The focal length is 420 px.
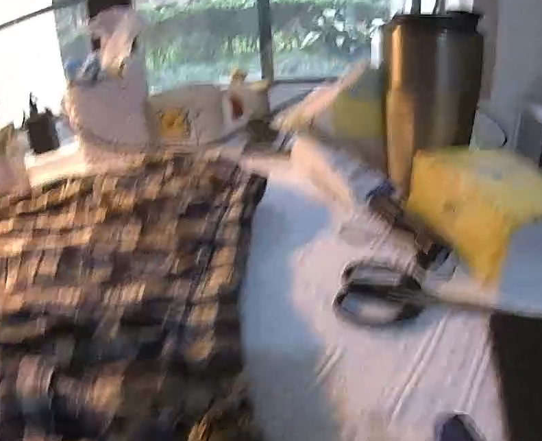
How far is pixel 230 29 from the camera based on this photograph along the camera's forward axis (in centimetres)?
195.2

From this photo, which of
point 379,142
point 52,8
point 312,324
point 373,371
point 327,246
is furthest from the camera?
point 52,8

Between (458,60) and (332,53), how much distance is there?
194.1cm

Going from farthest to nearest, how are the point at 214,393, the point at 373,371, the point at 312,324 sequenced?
the point at 312,324, the point at 373,371, the point at 214,393

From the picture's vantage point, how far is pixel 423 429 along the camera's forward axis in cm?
16.8

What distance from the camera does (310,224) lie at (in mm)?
336

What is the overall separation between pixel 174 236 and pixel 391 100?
21.1cm

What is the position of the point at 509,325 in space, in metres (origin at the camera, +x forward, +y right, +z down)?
(0.203, 0.133, 0.053)

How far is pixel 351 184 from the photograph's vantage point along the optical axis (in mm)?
363

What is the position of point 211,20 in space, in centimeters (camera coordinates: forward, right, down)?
(192.1, -30.2, -100.7)

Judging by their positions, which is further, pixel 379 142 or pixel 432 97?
pixel 379 142

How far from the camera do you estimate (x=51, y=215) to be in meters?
0.372

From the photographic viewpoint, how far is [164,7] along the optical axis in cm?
186.7

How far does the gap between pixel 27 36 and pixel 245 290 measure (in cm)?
224.6

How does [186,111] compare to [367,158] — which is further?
[186,111]

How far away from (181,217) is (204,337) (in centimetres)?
13.7

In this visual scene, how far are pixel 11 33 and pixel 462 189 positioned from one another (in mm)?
2345

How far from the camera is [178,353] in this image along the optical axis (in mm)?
202

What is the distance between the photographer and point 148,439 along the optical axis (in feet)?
0.279

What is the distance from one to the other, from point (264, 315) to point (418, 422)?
11.3cm

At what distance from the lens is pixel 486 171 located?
0.903 feet

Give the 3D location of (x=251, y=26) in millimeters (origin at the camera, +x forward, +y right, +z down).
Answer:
(1945, -110, -974)

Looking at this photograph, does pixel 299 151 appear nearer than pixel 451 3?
Yes
